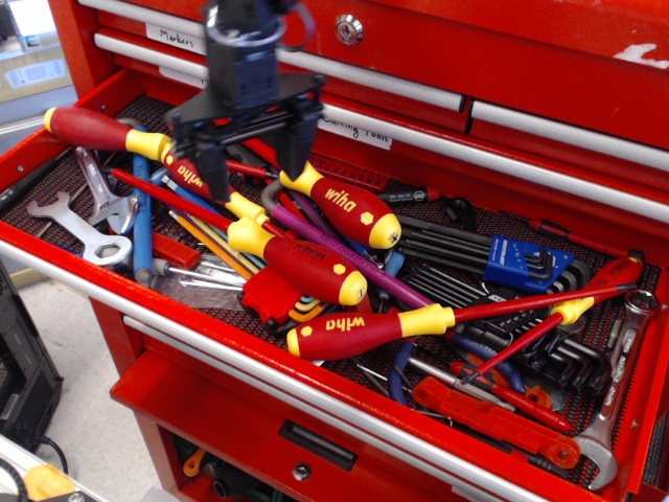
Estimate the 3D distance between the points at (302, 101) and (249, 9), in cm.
8.1
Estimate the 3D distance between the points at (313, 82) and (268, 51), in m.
0.049
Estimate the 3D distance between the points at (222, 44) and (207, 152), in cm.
6.5
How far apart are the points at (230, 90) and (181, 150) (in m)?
0.046
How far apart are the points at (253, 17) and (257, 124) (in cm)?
7.7
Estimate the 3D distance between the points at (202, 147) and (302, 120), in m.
0.065
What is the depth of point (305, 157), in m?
0.415
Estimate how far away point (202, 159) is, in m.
0.370
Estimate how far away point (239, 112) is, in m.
0.364
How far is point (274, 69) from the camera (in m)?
0.355
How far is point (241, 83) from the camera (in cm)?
35.1
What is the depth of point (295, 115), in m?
0.394
